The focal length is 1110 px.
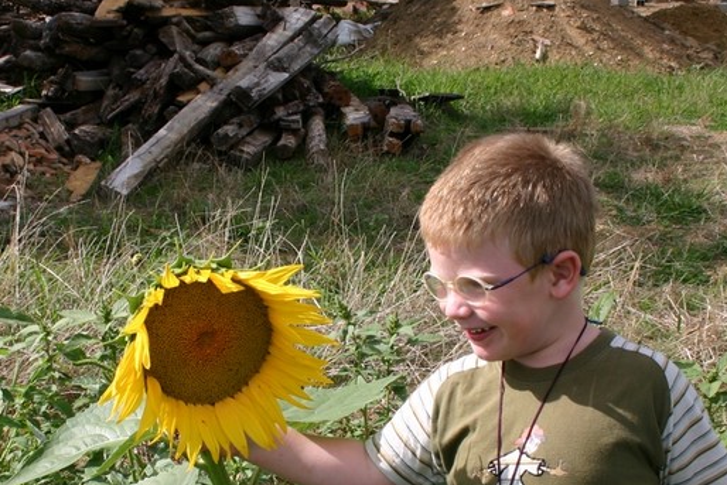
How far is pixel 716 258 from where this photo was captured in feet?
20.7

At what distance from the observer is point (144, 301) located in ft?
5.50

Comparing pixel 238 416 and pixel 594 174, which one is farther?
pixel 594 174

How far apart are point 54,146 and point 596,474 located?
8.21 meters

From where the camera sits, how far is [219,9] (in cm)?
1087

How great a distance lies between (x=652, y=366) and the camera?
187 cm

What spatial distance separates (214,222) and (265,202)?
4.81 ft

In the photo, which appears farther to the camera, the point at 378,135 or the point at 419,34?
the point at 419,34

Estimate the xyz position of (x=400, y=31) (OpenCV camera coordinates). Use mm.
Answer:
(559, -3166, 16858)

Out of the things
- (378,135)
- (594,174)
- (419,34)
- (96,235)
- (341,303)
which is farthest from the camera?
(419,34)

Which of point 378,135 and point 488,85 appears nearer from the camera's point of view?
point 378,135

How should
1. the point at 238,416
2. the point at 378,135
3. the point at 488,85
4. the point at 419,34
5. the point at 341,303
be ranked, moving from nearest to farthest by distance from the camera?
the point at 238,416 < the point at 341,303 < the point at 378,135 < the point at 488,85 < the point at 419,34

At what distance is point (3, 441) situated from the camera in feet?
10.7

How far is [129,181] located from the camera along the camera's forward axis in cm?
829

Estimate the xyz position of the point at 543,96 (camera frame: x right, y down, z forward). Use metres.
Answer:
(1.92, -1.55, 11.94)

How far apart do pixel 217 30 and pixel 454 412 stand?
890 cm

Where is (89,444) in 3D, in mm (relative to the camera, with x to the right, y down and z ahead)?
(-484, 357, 1933)

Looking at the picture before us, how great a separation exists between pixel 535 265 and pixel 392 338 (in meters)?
1.62

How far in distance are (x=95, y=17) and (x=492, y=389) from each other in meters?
9.29

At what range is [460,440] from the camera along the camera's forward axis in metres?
2.02

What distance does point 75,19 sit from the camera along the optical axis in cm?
1042

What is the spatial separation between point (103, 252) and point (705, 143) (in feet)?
19.0

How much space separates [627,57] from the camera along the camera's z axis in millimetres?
14967
